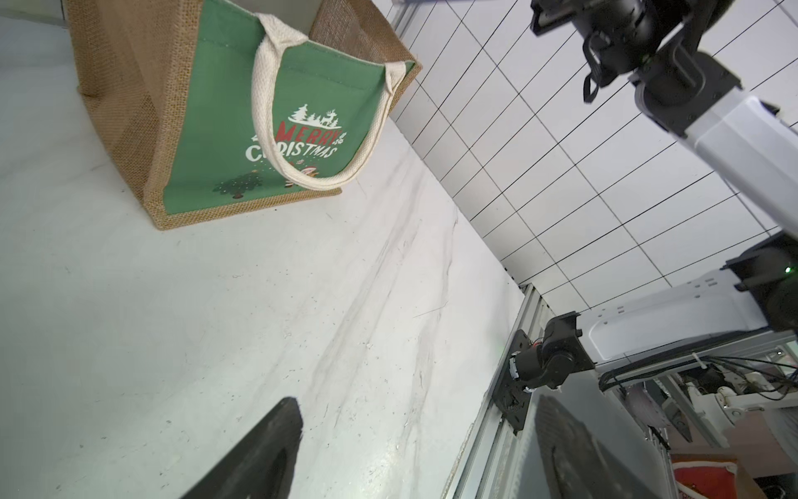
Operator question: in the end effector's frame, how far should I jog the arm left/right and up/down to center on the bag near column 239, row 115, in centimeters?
14.6 centimeters to the left, 7.7 centimeters up.
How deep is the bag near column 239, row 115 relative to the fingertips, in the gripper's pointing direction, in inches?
Approx. 7.7 inches.
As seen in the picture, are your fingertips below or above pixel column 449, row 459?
Above.
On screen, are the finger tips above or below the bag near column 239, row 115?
Below.
